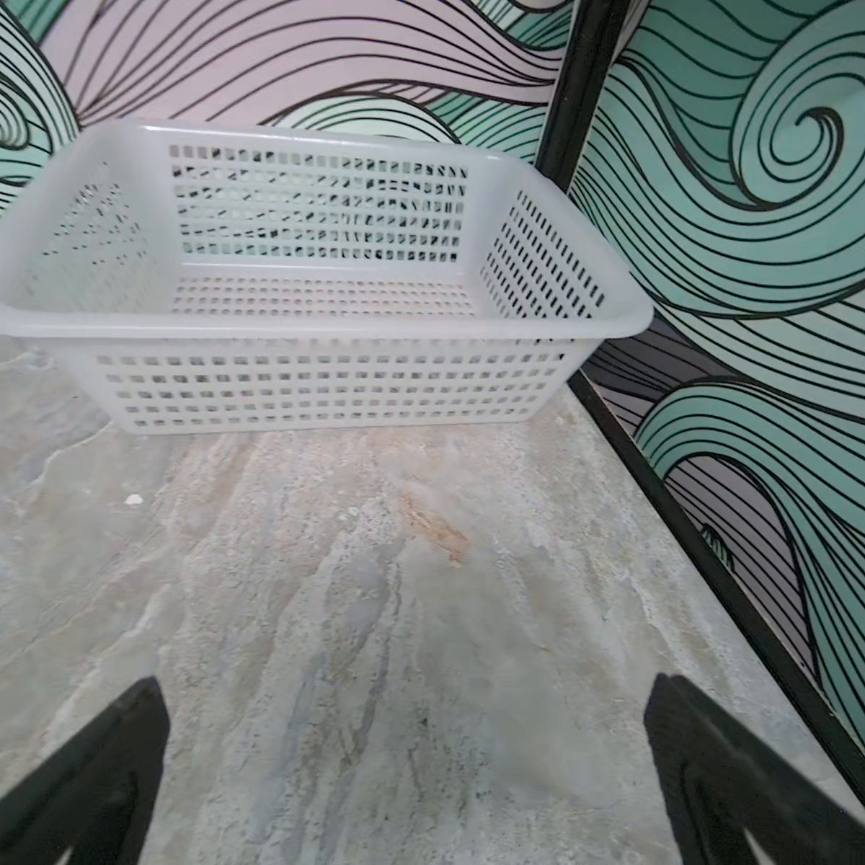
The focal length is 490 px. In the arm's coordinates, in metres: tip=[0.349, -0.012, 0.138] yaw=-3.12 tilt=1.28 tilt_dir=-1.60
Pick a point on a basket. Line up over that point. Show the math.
Basket: pixel (305, 388)
Spot straight below the gripper: (348, 832)
Gap right in the image ≈ -0.040 m
Gap up in the image ≈ 0.185 m
Image right, in the arm's axes = (cos(yaw), sin(yaw)) = (cos(-3.12), sin(-3.12)) = (-1.000, -0.022)
Image up, in the arm's axes = (-sin(yaw), cos(yaw)) = (0.022, -1.000)
Move = gap right × image right + gap up × image up = -0.040 × (-1.000, -0.022) + 0.185 × (0.022, -1.000) = (0.044, -0.184) m
New position = tip + move = (0.349, -0.012) + (0.044, -0.184) = (0.393, -0.196) m
Distance to move = √(0.044² + (-0.184)²) = 0.189 m
Lined up before moving (within 0.02 m)? 0.189 ≥ 0.02, so no
